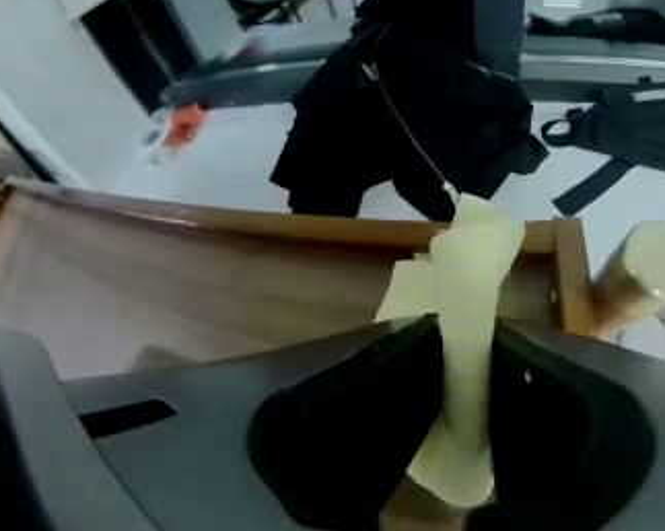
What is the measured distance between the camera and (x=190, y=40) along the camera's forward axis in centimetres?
83.9

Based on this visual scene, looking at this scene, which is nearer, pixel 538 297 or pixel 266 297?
pixel 538 297

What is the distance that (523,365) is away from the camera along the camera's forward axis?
0.247 feet

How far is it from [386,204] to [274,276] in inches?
14.00

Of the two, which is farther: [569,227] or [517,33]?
[517,33]

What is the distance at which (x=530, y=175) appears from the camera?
1.286ft

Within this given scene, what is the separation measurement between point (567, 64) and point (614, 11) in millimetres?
274

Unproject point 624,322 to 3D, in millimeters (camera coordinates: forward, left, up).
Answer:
(75, -90, -26)

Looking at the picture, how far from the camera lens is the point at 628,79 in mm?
312

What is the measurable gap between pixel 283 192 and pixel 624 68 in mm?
691

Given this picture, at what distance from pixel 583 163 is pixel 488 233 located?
1.446 feet

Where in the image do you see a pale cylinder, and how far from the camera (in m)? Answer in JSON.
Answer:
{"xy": [649, 266], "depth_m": 0.055}

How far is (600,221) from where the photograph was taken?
33.5 cm

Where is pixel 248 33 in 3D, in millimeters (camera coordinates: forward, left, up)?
(978, 369, 787)

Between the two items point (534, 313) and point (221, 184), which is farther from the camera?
point (221, 184)

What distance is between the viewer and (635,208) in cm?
31.3

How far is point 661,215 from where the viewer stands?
0.295m

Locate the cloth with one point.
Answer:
[464,322]

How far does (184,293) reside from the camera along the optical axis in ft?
0.552
